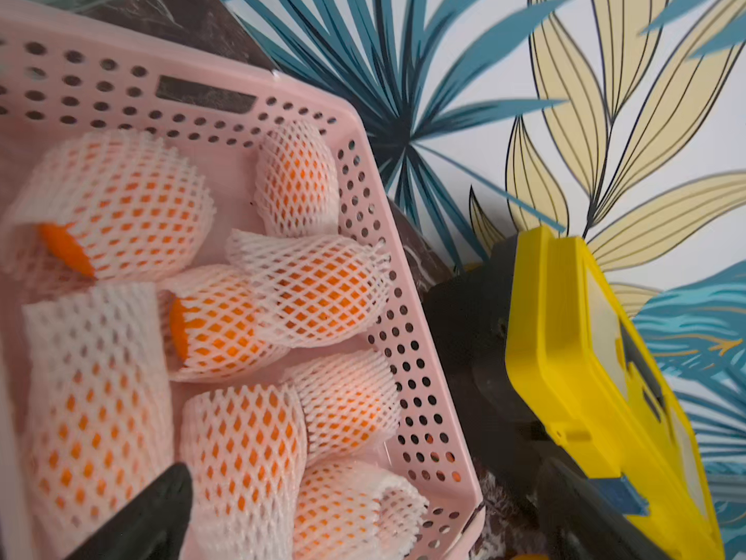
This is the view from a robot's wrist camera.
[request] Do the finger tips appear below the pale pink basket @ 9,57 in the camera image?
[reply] yes
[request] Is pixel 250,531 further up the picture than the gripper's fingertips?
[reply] no
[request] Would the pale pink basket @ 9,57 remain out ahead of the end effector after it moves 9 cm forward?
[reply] yes
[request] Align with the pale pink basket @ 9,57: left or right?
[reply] left
